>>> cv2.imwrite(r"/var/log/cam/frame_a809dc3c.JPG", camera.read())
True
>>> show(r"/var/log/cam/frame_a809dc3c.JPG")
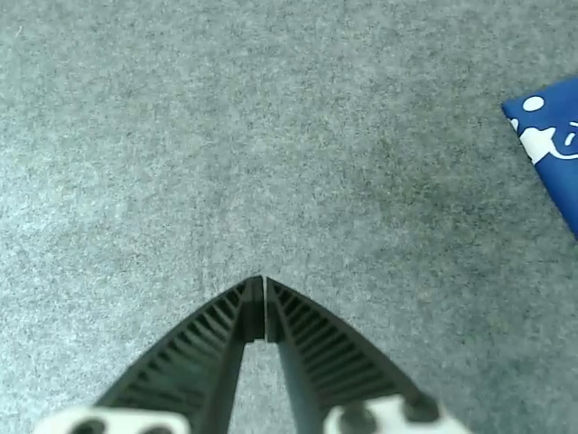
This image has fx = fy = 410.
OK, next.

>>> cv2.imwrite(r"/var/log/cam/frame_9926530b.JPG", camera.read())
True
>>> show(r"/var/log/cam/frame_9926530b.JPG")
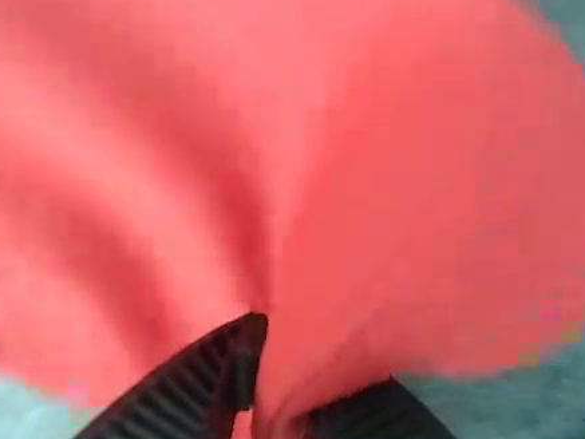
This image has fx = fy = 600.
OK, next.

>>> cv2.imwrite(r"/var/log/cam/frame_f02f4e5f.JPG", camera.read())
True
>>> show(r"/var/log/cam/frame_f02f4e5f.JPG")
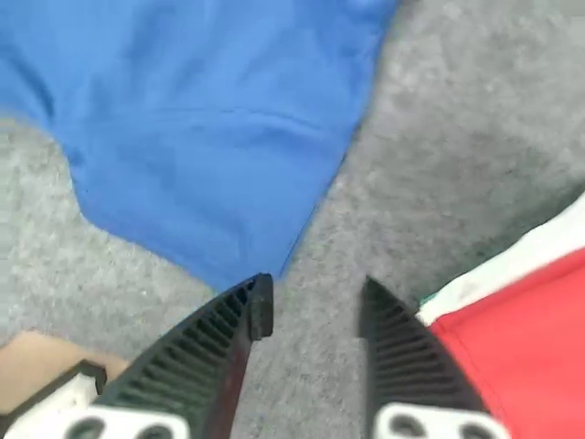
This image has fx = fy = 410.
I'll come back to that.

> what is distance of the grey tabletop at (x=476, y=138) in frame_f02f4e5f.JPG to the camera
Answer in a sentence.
That's 0.224 m.
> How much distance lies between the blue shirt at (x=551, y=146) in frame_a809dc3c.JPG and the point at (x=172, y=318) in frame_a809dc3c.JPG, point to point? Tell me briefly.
About 0.292 m, straight-line.
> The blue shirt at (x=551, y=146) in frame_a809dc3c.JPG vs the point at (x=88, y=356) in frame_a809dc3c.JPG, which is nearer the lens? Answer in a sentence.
The blue shirt at (x=551, y=146) in frame_a809dc3c.JPG is the nearer one.
